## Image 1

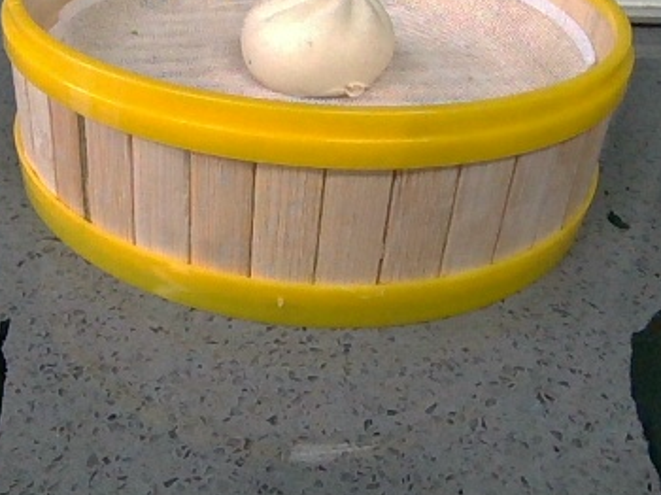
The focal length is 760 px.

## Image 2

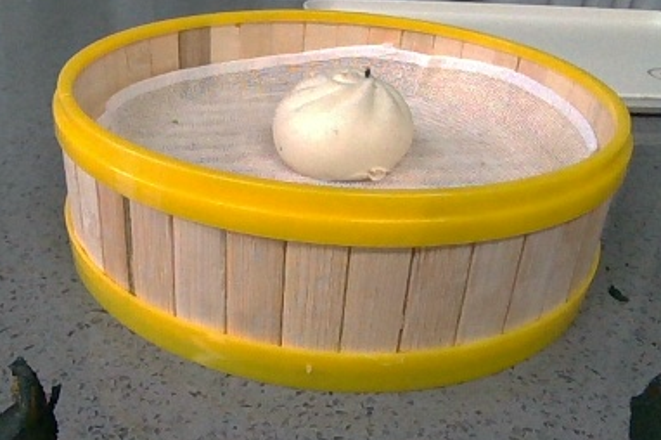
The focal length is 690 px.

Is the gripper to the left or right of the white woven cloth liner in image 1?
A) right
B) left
A

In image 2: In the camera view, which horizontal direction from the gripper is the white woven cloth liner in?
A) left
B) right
A

